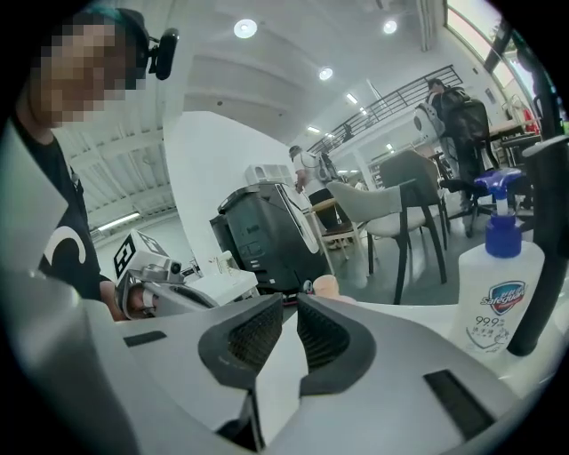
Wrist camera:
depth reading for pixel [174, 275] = 0.18 m
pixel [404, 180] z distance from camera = 0.75 m
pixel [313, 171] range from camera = 1.62 m
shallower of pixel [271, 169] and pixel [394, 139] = pixel [271, 169]
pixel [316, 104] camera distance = 4.43 m
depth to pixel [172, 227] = 3.19 m
